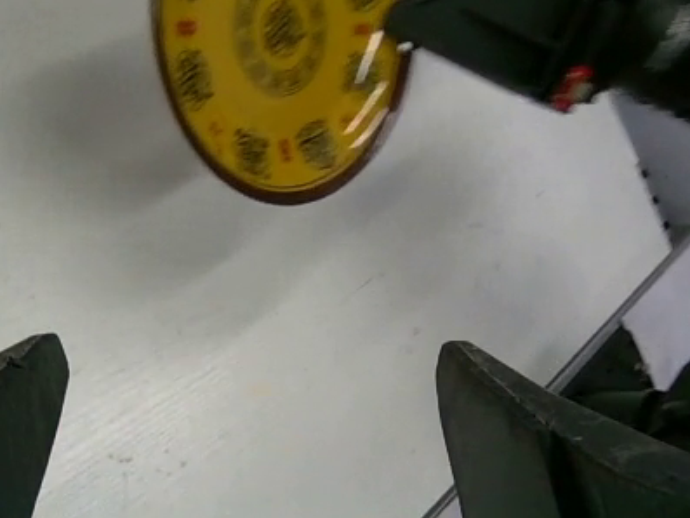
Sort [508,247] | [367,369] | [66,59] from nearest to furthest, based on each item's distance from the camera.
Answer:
[66,59] → [367,369] → [508,247]

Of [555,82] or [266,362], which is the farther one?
[266,362]

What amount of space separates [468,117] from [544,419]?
0.472 metres

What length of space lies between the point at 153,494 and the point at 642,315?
48.0 cm

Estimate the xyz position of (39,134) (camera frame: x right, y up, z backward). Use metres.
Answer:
(-0.160, 0.065, -0.342)

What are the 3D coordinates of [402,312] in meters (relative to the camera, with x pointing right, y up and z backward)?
(0.039, -0.037, -0.478)

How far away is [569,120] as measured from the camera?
0.628 m

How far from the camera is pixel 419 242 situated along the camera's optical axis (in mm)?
496

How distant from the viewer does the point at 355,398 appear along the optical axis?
1.454 feet

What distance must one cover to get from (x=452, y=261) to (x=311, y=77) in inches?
9.45

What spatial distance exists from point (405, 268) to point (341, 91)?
7.61 inches

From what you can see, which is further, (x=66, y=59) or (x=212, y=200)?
(x=212, y=200)

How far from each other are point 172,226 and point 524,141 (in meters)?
0.328

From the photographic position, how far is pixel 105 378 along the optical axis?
34.6cm

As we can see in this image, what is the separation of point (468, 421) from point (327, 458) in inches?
12.27

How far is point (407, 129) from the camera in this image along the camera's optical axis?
1.658ft

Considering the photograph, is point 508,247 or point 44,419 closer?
point 44,419

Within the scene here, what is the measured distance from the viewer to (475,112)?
553 millimetres

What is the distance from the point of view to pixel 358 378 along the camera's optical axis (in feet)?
1.468

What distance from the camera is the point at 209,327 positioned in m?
0.387

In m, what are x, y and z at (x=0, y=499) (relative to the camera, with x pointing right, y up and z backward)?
(-0.059, -0.042, -0.111)

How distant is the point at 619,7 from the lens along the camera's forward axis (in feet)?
1.023

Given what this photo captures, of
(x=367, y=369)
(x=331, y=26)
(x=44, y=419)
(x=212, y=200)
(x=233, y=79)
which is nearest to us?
(x=44, y=419)
